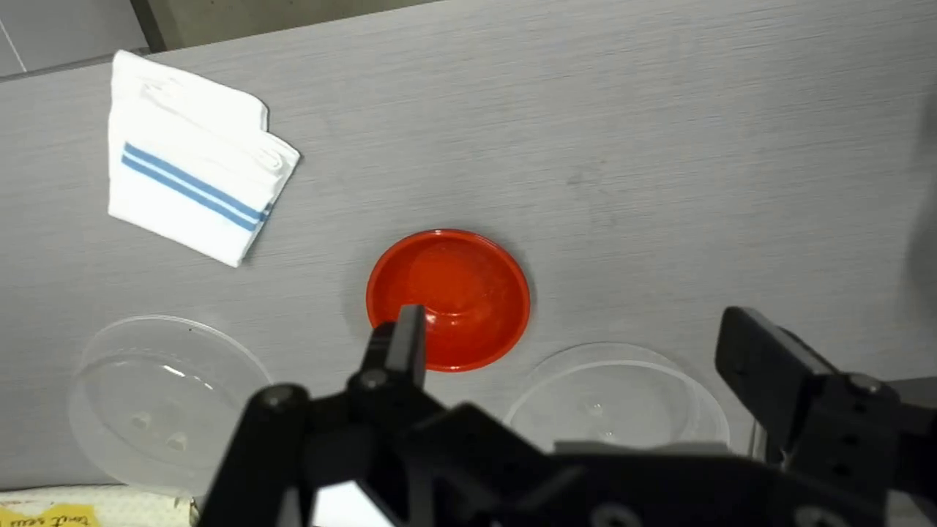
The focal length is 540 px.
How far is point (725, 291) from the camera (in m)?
0.578
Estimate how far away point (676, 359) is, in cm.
62.4
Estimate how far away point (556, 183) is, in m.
0.529
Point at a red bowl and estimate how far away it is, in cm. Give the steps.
Location: (443, 269)
Edge pixels: (388, 248), (513, 346)
Size in the image = √((513 − 388)² + (346 − 248)²) = 159 px
Real size ≈ 16.5 cm
Depth = focal length × real size / size in the image = 540 × 16.5 / 159 = 56.0 cm
